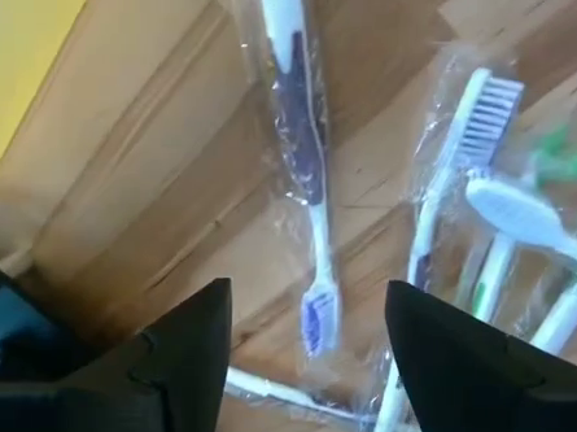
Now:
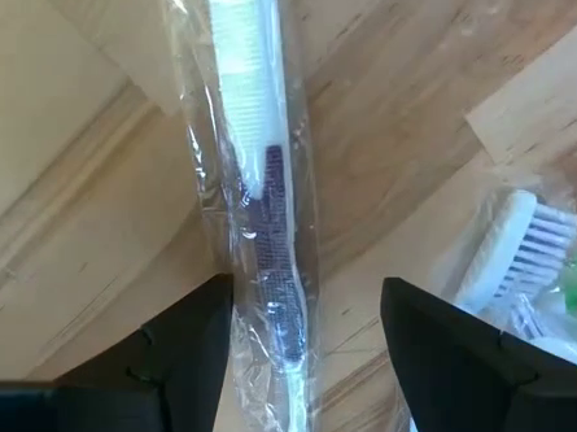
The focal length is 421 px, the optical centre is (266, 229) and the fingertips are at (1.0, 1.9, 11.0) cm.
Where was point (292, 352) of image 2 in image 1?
[314, 195]
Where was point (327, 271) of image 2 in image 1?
[342, 138]
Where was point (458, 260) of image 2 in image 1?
[432, 126]
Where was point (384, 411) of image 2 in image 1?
[395, 270]
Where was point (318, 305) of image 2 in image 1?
[338, 164]
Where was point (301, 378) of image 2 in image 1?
[321, 217]
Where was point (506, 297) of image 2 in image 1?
[467, 155]
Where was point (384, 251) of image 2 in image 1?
[380, 122]
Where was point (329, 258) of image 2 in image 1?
[342, 127]
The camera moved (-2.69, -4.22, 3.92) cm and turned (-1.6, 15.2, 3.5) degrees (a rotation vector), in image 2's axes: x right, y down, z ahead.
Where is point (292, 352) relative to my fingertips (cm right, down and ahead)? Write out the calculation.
Match in image 1: (314, 195)
Lens distortion: small
With the camera's turn undone = (314, 195) rotated by (1.6, -15.2, -3.5) degrees = (199, 183)
Disparity in y = 183 − 352 = -169 px
Pixels from centre = 183 − 229 = -46 px
Depth = (focal length × move down − pixels from centre × move ahead) / disparity = (421 × (-4.22) − (-46) × 3.92) / (-169) = (-1776.62 − (-180.32)) / (-169) = -1596.3 / (-169) = 9.4 cm
Right of the camera = (x − centre x) × depth / focal length = (292 − 266) × 9.4 / 421 = 0.6 cm
Down from the camera = (y − centre y) × depth / focal length = (352 − 229) × 9.4 / 421 = 2.7 cm
From the fingertips = (right, down, depth) − fingertips = (0.6, 2.7, 9.4) − (1.0, 1.9, 11.0) = (-0.4, 0.8, -1.6) cm
If I closed now, would that point be between the fingertips? yes
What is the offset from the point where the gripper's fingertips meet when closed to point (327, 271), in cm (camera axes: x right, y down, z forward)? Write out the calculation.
Match in image 1: (342, 138)
Lens distortion: small
With the camera's turn undone = (342, 138) rotated by (1.6, -15.2, -3.5) degrees = (224, 126)
Disparity in y = 126 − 271 = -145 px
Pixels from centre = 126 − 229 = -103 px
Depth = (focal length × move down − pixels from centre × move ahead) / disparity = (421 × (-4.22) − (-103) × 3.92) / (-145) = (-1776.62 − (-403.76)) / (-145) = -1372.86 / (-145) = 9.5 cm
Right of the camera = (x − centre x) × depth / focal length = (327 − 266) × 9.5 / 421 = 1.4 cm
Down from the camera = (y − centre y) × depth / focal length = (271 − 229) × 9.5 / 421 = 0.9 cm
From the fingertips = (right, down, depth) − fingertips = (1.4, 0.9, 9.5) − (1.0, 1.9, 11.0) = (0.4, -1.0, -1.5) cm
If I closed now, would that point be between the fingertips? maybe
